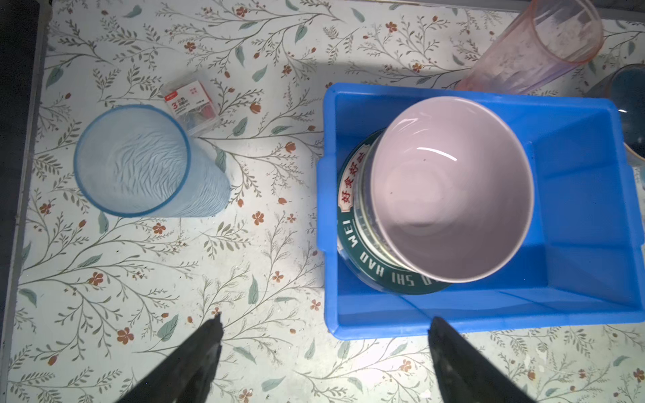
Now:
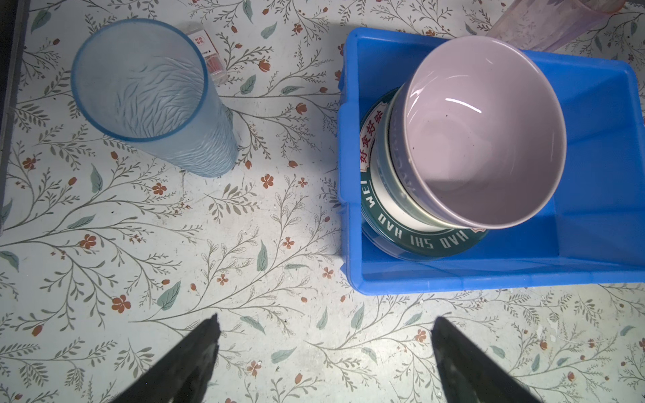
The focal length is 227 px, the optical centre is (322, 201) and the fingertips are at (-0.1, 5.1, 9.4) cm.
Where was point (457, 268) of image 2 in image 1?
[435, 306]
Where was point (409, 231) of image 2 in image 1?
[392, 268]
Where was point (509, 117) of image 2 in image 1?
[481, 166]
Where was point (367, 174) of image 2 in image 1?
[350, 214]
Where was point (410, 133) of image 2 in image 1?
[384, 182]
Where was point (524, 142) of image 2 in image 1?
[494, 192]
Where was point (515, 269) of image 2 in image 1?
[493, 308]
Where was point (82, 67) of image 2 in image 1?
[83, 150]
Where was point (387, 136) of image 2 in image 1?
[362, 184]
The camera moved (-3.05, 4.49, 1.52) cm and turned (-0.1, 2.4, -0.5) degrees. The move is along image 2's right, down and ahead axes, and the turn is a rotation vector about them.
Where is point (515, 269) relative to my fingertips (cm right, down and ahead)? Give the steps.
In image 1: (493, 308)
Lens distortion: small
Without the rotation = (493, 308) rotated by (0.1, -2.4, 0.5) degrees = (478, 306)
Disparity in x = 478 - 515 = -37 px
Pixels from centre = 478 - 322 = 156 px
Depth = (focal length * move right - pixels from centre * move ahead) / disparity = (227 * (-3.05) - 156 * 1.52) / (-37) = (-692.35 - 237.12) / (-37) = -929.47 / (-37) = 25.1 cm
Right of the camera: about 21.4 cm
Down from the camera: about 7.0 cm
Offset = (right, down, depth) - fingertips = (21.4, 7.0, 25.1) - (-0.1, 5.1, 9.4) = (21.5, 1.9, 15.7) cm
Between the fingers? no
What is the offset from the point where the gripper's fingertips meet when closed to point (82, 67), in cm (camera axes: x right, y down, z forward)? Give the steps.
In image 1: (83, 150)
Lens distortion: small
Without the rotation = (83, 150) rotated by (0.1, -2.4, 0.5) degrees = (62, 145)
Disparity in y = 145 - 67 = 78 px
Pixels from centre = 145 - 201 = -56 px
Depth = (focal length * move down - pixels from centre * move ahead) / disparity = (227 * 4.49 - (-56) * 1.52) / 78 = (1019.23 - (-85.12)) / 78 = 1104.35 / 78 = 14.2 cm
Right of the camera: about -15.1 cm
Down from the camera: about -7.9 cm
Offset = (right, down, depth) - fingertips = (-15.1, -7.9, 14.2) - (-0.1, 5.1, 9.4) = (-15.0, -13.0, 4.8) cm
Between the fingers? no
